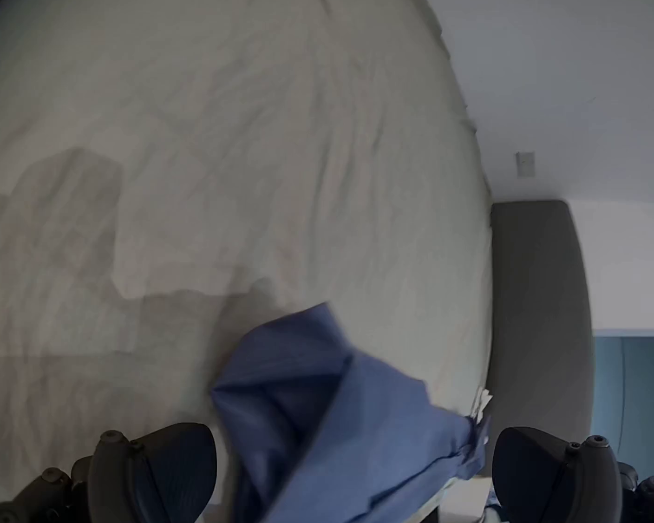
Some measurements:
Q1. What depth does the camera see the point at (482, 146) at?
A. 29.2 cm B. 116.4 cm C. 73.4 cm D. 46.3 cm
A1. B.

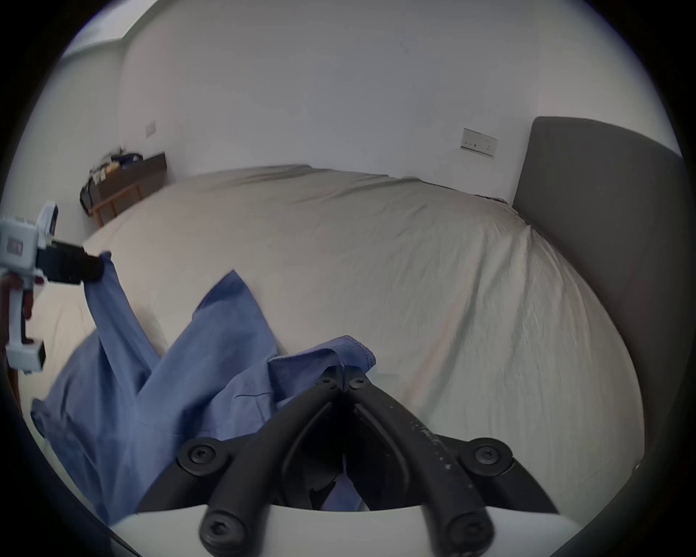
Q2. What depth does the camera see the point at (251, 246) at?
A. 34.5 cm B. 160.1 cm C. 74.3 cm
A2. A.

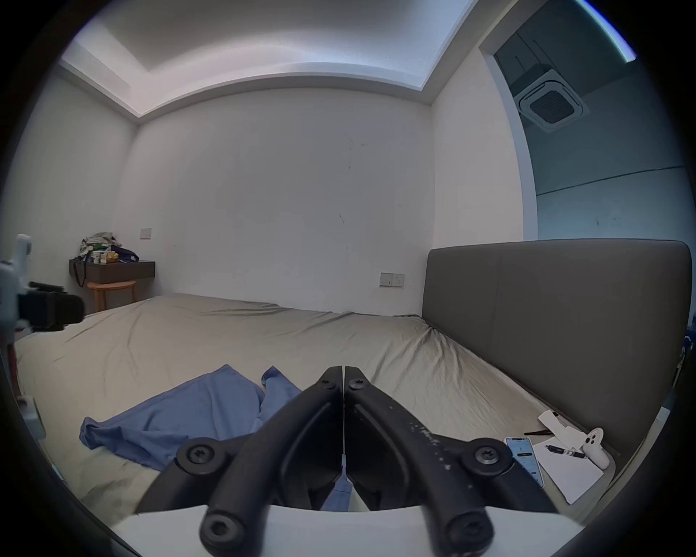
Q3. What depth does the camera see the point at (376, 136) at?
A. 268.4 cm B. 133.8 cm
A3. B.

